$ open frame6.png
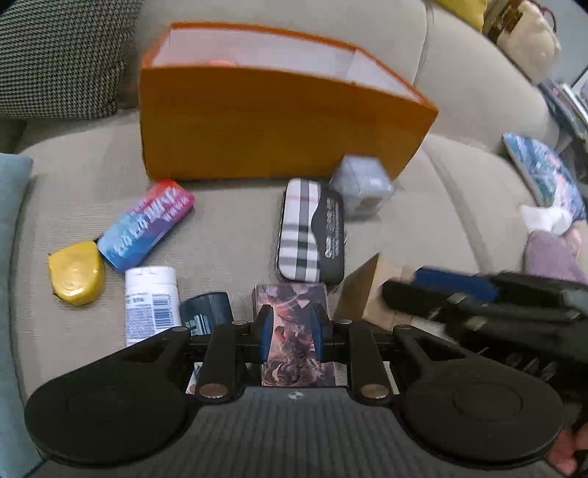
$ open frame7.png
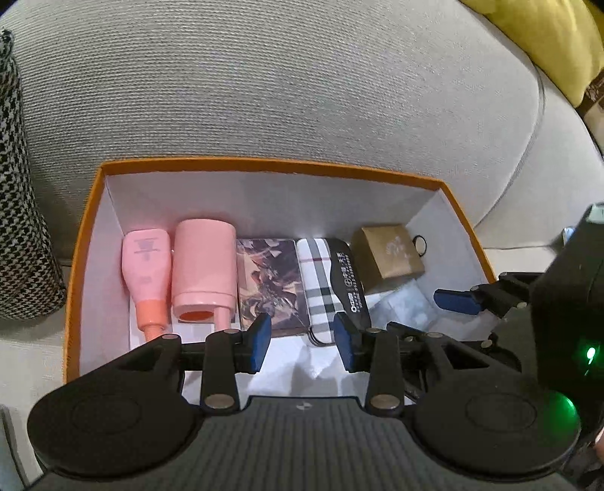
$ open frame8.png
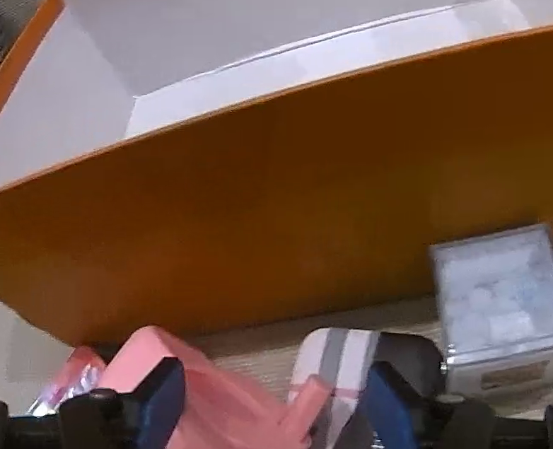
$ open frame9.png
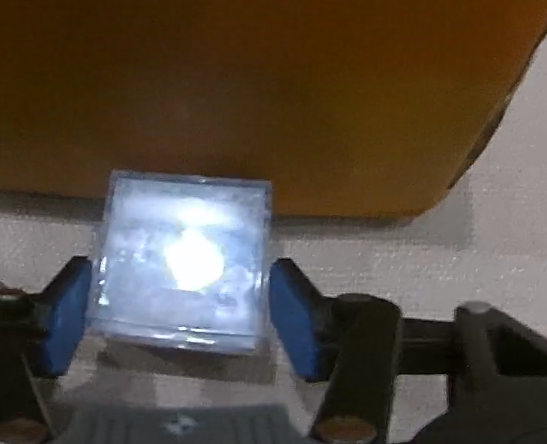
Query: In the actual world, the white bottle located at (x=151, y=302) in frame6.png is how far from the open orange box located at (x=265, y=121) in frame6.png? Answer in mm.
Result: 160
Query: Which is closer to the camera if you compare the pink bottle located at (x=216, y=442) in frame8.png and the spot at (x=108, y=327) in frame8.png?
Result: pink bottle located at (x=216, y=442) in frame8.png
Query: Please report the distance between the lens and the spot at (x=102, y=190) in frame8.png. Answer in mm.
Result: 162
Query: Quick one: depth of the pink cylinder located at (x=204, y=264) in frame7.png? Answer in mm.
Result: 204
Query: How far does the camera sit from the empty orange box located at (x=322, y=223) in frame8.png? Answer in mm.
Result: 176
